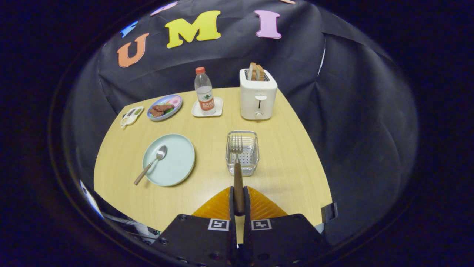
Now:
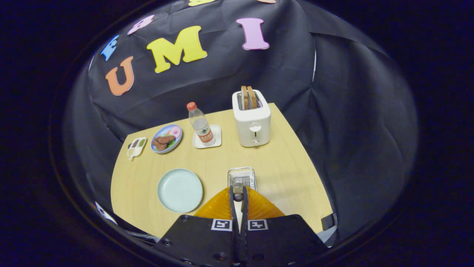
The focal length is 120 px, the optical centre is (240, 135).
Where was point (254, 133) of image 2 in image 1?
[259, 104]
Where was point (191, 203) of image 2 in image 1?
[178, 173]
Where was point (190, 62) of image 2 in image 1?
[202, 41]
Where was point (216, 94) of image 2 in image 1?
[221, 72]
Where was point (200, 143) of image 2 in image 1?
[199, 112]
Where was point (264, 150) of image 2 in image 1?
[265, 125]
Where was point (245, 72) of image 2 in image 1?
[253, 56]
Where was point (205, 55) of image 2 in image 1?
[218, 36]
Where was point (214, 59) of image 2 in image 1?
[226, 40]
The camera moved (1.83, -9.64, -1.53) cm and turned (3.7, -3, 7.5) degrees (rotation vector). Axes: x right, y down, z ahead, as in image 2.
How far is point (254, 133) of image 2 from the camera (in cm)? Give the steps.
Same point in image 1: (259, 104)
Lens distortion: too large to triangulate
Depth by eye ≈ 40.4 cm
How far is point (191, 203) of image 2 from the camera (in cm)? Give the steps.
Same point in image 1: (178, 173)
Lens distortion: too large to triangulate
Depth by eye ≈ 32.2 cm
